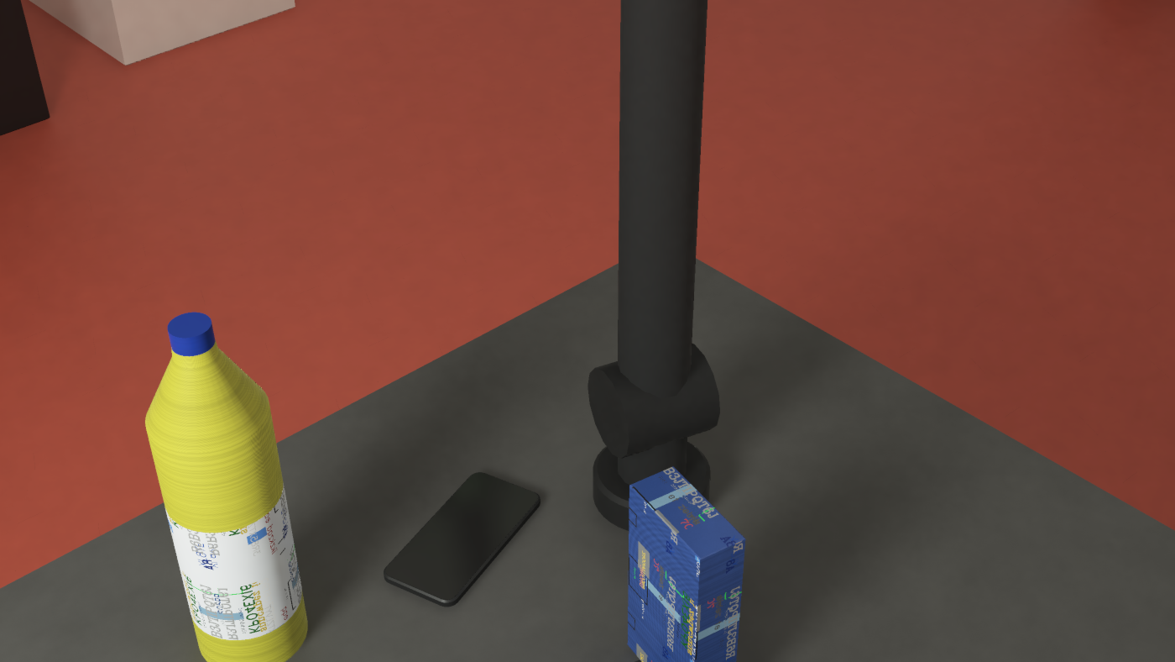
If I'm looking through this camera, how far away is the box seen at x=681, y=574?
[A] 1.07 m
[B] 0.73 m
A
Say the depth of the bottle seen at x=226, y=501.
[A] 1.07 m
[B] 1.81 m
[C] 3.04 m
[D] 5.13 m
A
Which is the more faraway one, the point at x=739, y=564 or the point at x=693, y=481?
[A] the point at x=693, y=481
[B] the point at x=739, y=564
A
